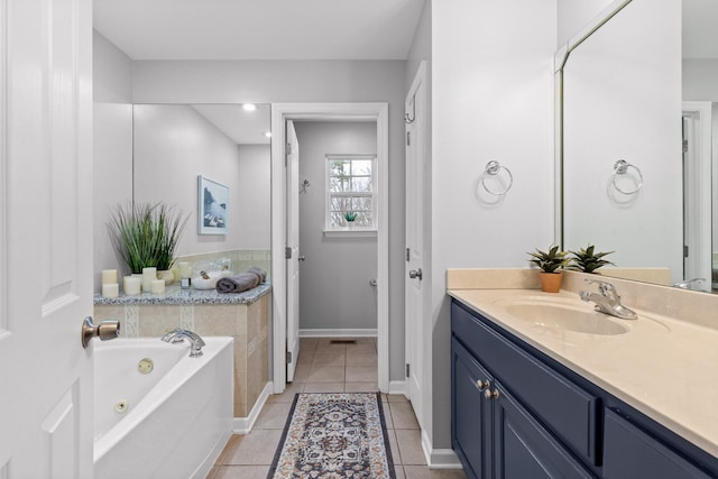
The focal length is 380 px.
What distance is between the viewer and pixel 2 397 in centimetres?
58

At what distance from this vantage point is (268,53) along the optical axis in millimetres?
2623

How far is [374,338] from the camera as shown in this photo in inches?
160

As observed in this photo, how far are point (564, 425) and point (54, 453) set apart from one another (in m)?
1.07

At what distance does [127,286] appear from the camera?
7.92 ft

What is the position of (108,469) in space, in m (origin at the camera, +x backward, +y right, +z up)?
(-1.20, -0.79, -0.72)

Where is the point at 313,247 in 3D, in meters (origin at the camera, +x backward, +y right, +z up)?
(-4.13, -0.49, -0.08)

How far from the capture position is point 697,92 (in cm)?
119

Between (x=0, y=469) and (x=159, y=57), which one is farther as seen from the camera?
(x=159, y=57)

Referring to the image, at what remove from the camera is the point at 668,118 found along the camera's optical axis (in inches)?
50.9

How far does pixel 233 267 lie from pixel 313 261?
1402 millimetres

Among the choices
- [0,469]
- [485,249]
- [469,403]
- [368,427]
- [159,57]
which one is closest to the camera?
[0,469]

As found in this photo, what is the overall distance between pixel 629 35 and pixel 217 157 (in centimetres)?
251

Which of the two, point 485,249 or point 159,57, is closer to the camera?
point 485,249

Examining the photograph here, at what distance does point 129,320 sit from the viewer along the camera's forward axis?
2.32 metres

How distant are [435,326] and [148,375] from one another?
5.12ft

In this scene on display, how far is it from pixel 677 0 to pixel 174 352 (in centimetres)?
264

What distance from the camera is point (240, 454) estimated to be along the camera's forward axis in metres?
2.01

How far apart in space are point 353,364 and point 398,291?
3.22 feet

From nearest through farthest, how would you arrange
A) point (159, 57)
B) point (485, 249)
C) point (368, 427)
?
point (485, 249)
point (368, 427)
point (159, 57)

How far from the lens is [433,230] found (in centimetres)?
185

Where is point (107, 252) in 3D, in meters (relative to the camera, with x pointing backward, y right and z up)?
(-2.50, -1.64, -0.09)

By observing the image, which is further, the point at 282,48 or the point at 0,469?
the point at 282,48
